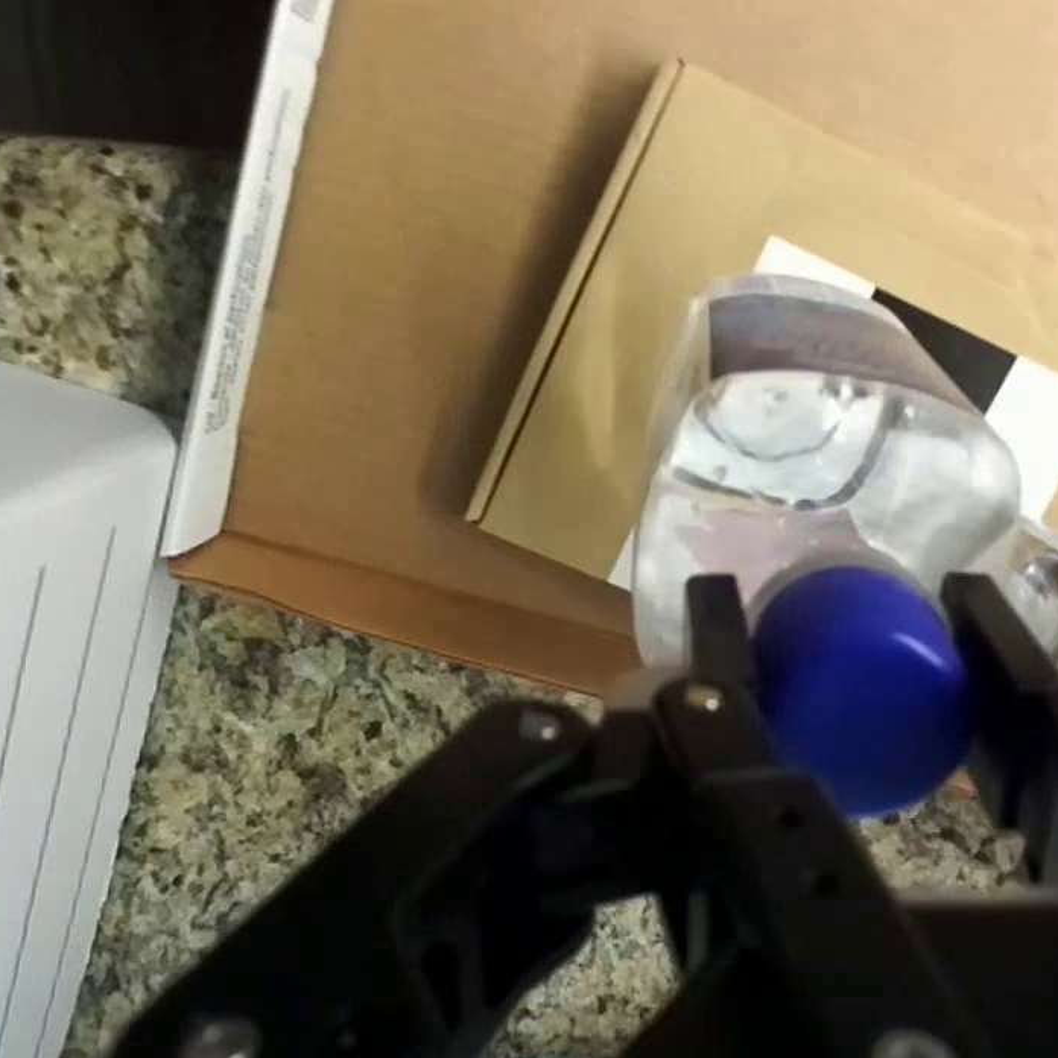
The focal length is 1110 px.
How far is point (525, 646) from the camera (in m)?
0.393
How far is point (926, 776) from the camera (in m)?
0.149
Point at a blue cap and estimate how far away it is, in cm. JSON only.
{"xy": [859, 663], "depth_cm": 14.5}
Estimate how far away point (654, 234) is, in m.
0.352
